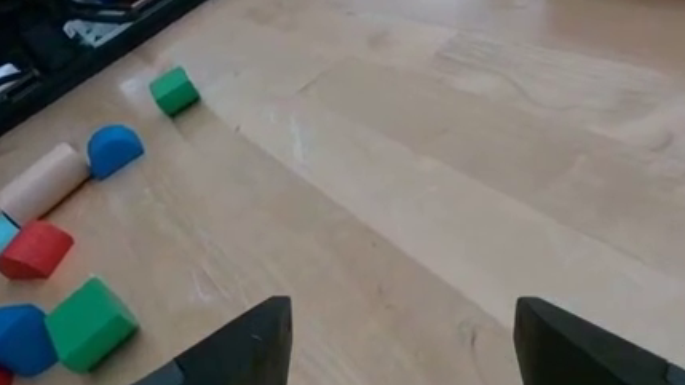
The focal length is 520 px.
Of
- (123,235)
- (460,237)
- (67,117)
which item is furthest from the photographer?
(67,117)

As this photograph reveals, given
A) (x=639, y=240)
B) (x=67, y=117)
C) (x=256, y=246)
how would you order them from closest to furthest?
(x=639, y=240), (x=256, y=246), (x=67, y=117)

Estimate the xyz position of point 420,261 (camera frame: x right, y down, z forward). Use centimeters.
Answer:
(3.1, 2.7, 20.5)

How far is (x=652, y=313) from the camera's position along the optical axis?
0.154 meters

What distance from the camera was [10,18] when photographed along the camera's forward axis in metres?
0.520

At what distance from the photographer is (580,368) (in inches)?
3.06

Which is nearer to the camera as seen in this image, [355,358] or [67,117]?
[355,358]

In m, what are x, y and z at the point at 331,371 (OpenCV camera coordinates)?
(-0.004, 0.065, 0.184)

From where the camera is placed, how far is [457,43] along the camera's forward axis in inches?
12.52

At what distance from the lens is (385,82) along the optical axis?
318mm

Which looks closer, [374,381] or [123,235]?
[374,381]

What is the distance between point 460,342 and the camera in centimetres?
17.2

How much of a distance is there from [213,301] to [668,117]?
0.209 metres

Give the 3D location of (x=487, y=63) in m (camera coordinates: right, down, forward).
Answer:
(0.080, -0.071, 0.290)

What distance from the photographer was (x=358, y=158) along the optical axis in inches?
10.69

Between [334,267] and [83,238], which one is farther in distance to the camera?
[83,238]

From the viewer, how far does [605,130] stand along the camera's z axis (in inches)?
8.59

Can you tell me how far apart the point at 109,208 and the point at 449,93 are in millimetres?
225

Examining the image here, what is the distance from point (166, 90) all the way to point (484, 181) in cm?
26.5

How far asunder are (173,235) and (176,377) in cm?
22.9

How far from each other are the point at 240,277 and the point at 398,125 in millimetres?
115

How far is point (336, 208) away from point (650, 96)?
0.481ft

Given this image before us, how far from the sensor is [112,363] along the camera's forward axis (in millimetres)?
232
